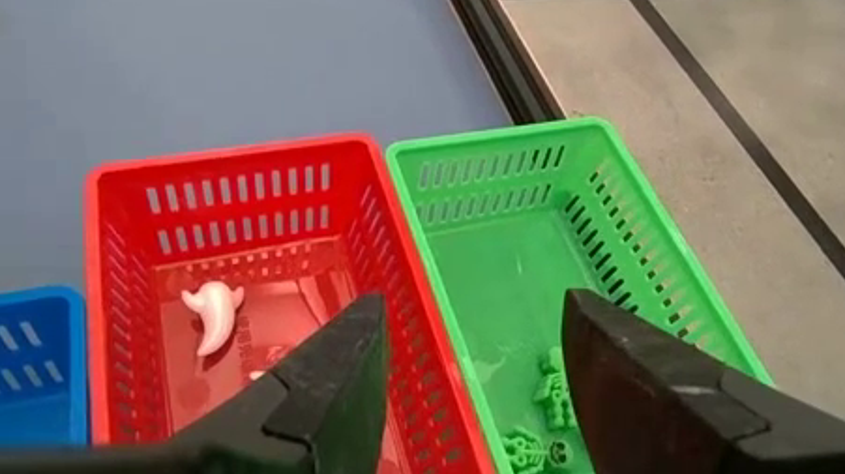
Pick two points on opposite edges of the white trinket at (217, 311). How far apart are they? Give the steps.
Actual size ≈ 2.7 cm
Opposite edges: (209, 281), (226, 343)
Apparent size = sqrt((226 - 209)^2 + (343 - 281)^2) = 64 px
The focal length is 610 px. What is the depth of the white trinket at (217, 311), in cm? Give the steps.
Distance from the camera = focal length * actual size / apparent size = 610 * 2.7 / 64 = 25.7 cm
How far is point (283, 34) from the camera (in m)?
0.375
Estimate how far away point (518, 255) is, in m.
0.304
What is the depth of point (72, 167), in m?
0.296
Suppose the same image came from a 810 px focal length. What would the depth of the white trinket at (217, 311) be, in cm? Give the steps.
Distance from the camera = focal length * actual size / apparent size = 810 * 2.7 / 64 = 34.2 cm
